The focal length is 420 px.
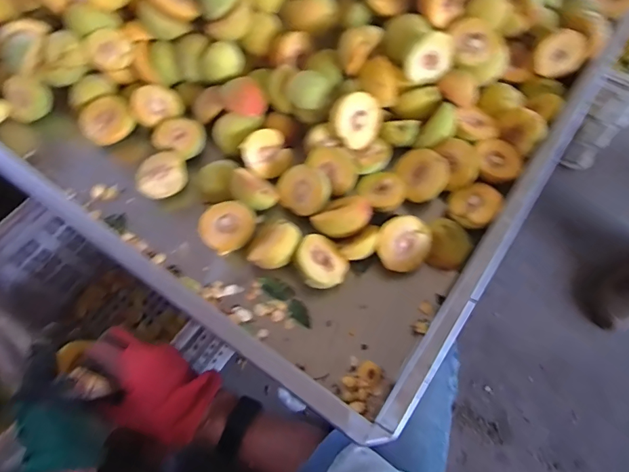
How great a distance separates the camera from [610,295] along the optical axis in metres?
0.87

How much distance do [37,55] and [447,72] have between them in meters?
0.53

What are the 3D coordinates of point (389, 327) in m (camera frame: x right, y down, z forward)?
(0.085, 0.103, 0.479)

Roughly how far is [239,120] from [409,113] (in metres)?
0.22

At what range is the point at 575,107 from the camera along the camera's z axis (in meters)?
0.55

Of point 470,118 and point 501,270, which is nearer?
point 470,118

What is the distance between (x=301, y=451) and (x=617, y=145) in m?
1.61

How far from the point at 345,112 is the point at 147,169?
25.5 cm

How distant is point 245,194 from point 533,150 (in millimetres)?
362

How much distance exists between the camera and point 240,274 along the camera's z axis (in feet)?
1.63

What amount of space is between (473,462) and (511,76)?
25.49 inches

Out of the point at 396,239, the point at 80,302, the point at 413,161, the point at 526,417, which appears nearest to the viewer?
the point at 396,239

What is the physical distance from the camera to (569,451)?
747 millimetres

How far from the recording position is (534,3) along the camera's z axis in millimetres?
566

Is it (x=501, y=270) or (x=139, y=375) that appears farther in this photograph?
(x=501, y=270)

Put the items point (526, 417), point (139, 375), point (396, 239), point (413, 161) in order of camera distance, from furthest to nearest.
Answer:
point (526, 417) > point (413, 161) > point (396, 239) > point (139, 375)

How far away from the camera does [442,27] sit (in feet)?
1.79

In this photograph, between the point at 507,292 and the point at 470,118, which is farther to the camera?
the point at 507,292

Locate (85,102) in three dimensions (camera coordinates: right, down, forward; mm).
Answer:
(-311, -181, 578)

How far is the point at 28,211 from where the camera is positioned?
26.42 inches

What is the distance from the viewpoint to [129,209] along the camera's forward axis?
0.53m

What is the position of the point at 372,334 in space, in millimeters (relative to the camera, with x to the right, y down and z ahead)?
(65, 110, 475)

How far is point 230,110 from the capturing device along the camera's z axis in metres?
0.56
